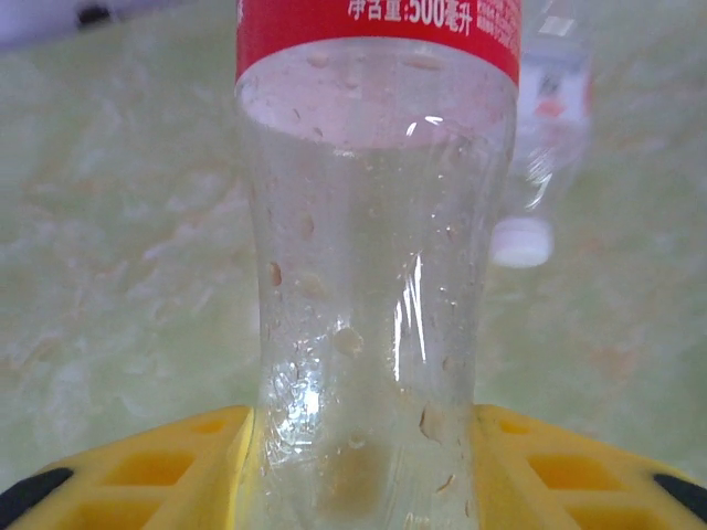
Who's closer to the camera, the red-labelled bottle at (376, 276) or the point at (221, 250)?
the red-labelled bottle at (376, 276)

Quick one: depth of the point at (497, 362)? Use mm.
260 mm

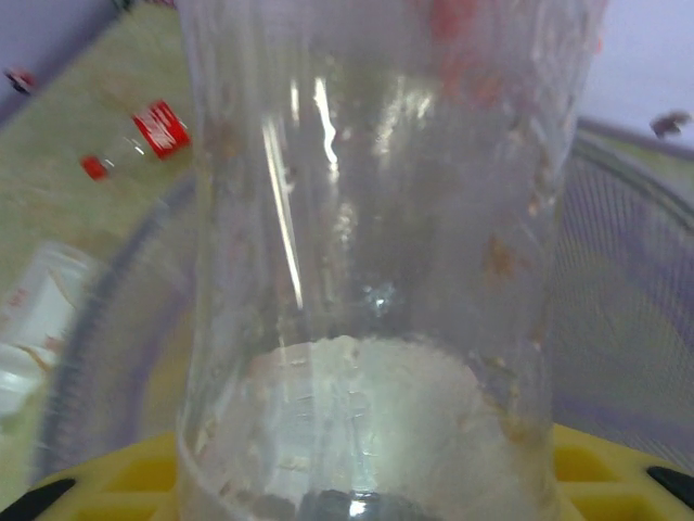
Who's closer to the camera, the point at (54, 52) or the point at (90, 214)?
the point at (90, 214)

Quick one: depth of the point at (125, 156)? Use mm.
575 mm

